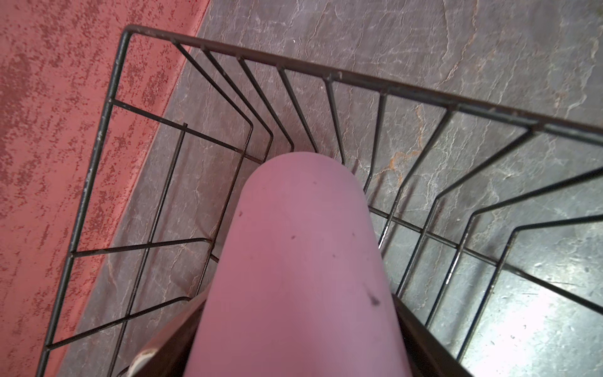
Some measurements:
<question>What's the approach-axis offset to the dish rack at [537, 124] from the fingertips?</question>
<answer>0.7 cm</answer>
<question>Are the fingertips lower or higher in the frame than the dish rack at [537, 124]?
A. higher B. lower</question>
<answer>B.</answer>
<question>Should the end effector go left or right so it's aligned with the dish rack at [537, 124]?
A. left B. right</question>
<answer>B.</answer>
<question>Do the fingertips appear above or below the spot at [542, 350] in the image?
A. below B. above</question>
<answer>B.</answer>
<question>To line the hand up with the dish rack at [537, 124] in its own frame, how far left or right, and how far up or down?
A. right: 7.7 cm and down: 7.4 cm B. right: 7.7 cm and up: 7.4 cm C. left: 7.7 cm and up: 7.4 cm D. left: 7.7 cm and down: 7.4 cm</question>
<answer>B.</answer>
